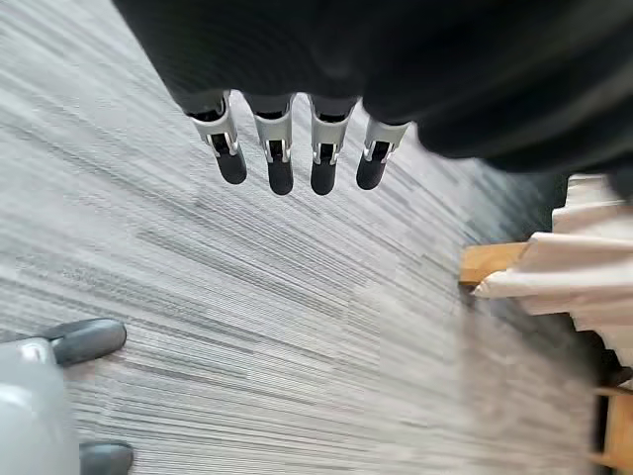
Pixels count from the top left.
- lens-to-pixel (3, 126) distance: 0.448 m.
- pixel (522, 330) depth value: 1.237 m.
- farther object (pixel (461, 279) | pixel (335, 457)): Pixel (461, 279).
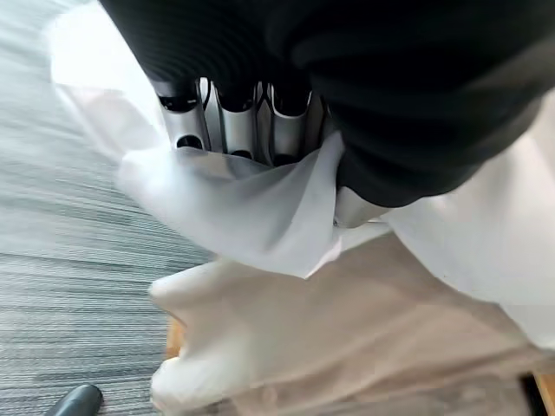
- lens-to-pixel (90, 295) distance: 0.522 m.
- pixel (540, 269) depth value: 0.127 m.
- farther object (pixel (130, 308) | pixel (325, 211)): Pixel (130, 308).
